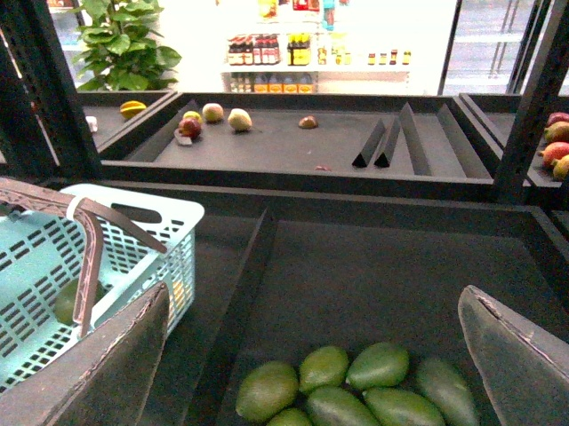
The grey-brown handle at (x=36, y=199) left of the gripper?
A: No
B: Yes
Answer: B
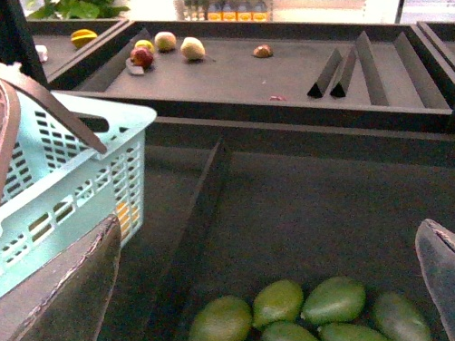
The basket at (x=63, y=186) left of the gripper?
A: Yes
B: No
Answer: A
